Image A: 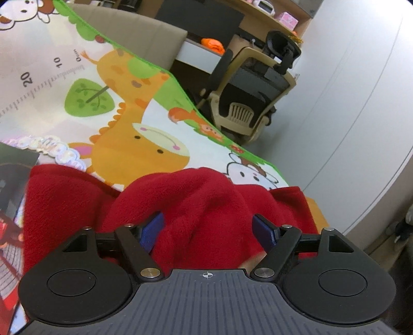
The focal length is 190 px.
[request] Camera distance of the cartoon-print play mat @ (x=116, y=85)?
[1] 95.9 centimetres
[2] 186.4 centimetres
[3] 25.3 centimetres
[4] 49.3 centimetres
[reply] 4
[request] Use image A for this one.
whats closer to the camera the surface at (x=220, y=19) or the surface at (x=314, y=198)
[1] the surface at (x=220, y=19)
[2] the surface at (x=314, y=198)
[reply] 2
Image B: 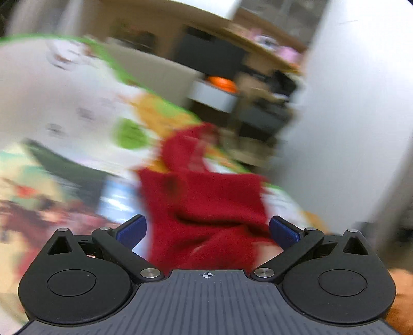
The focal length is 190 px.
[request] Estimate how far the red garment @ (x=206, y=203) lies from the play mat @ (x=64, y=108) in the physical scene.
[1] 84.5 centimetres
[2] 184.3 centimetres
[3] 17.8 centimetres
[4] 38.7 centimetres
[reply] 4
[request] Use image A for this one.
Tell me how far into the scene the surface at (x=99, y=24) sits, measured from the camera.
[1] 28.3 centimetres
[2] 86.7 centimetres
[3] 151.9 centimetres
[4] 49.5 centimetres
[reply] 2
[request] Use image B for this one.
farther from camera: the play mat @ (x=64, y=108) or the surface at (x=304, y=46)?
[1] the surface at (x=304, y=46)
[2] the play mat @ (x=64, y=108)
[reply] 1
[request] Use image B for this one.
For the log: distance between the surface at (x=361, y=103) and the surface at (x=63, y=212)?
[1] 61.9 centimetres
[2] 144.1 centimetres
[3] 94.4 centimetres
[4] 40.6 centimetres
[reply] 2
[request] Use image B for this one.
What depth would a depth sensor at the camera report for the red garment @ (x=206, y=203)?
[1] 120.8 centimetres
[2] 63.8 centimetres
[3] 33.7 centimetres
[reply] 3
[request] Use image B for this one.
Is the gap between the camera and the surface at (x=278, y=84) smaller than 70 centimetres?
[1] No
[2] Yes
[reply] 1
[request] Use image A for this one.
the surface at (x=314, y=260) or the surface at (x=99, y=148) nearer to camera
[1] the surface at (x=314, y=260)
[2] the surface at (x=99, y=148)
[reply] 1
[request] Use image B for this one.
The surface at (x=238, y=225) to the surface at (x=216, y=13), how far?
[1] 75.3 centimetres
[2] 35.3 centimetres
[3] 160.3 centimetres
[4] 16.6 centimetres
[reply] 3
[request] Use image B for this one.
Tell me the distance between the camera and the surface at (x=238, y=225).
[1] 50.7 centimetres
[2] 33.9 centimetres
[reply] 2
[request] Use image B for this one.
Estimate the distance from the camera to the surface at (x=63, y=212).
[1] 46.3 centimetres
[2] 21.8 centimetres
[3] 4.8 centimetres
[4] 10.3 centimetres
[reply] 2
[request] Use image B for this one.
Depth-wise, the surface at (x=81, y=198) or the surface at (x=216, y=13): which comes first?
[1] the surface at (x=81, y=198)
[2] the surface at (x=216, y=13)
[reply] 1
